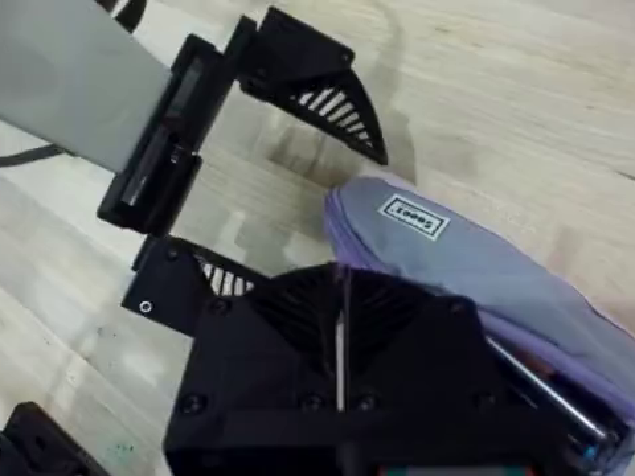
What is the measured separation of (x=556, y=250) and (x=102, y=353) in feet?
1.222

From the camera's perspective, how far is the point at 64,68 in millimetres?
182

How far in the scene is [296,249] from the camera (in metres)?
0.376

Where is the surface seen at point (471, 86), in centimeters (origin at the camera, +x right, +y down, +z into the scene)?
(11.2, -11.0, 34.5)

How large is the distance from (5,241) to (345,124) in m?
0.398

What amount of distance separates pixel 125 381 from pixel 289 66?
30.2 cm

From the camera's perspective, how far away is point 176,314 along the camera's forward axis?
0.818 feet

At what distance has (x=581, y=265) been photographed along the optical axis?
29.9cm

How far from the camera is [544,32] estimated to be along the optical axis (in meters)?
0.332

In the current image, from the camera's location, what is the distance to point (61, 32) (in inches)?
6.95

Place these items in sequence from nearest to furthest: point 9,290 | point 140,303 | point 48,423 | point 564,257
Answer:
point 140,303 → point 564,257 → point 48,423 → point 9,290

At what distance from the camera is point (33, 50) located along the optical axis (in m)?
0.170

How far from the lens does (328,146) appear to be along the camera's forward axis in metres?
0.380

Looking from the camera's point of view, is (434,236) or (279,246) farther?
(279,246)

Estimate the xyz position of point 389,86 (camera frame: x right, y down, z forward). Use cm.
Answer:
(5.6, -11.7, 36.9)

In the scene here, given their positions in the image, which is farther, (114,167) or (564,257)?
(564,257)

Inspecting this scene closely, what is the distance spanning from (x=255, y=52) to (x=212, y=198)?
181 millimetres

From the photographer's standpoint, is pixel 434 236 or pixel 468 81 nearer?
pixel 434 236

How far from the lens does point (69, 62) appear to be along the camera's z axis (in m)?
0.184

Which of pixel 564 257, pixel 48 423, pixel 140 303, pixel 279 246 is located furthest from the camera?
pixel 48 423

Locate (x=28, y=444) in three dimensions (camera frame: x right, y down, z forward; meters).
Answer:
(-0.247, 0.178, 0.426)

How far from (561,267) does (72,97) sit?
0.932 ft

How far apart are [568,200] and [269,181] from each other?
22.1 cm
